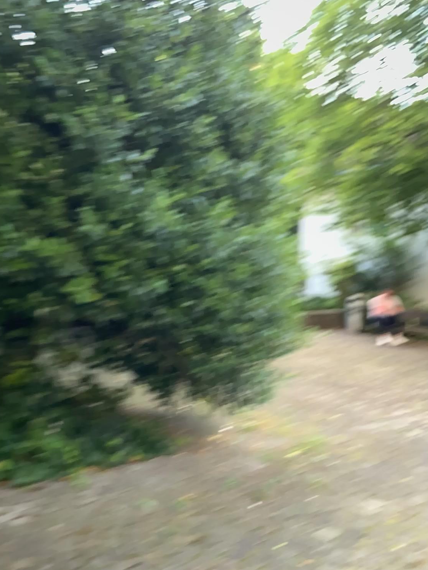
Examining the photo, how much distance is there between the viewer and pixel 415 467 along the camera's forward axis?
14.9 feet

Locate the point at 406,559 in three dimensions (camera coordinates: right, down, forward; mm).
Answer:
(925, 1321, 3060)

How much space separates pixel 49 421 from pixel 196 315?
1382 millimetres

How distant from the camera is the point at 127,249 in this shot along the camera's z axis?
11.8 ft

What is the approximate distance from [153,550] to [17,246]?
1704mm

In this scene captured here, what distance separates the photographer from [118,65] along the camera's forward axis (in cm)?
326

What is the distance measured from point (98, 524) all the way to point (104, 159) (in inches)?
75.3

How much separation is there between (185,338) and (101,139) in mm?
1414

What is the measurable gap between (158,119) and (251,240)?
0.97 metres

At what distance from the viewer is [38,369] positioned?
14.6ft

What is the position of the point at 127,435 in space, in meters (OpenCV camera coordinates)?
(-0.64, 1.11, 4.58)

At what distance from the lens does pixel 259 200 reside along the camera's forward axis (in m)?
4.30

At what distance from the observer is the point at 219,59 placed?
374 cm

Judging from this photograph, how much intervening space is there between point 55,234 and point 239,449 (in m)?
2.25

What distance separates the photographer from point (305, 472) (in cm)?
425

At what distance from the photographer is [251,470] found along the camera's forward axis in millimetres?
4228

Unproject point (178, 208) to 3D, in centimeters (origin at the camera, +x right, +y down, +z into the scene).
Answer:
(-22, -48, 384)

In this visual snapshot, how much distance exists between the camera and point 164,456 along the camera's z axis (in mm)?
4420
